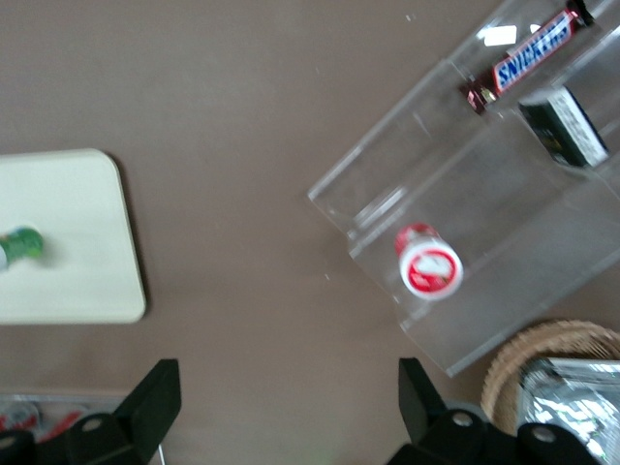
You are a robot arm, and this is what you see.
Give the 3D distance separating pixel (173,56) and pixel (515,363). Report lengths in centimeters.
Approx. 60.2 cm.
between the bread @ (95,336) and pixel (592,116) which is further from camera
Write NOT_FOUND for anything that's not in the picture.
NOT_FOUND
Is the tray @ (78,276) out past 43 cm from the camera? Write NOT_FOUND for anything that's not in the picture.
Yep.
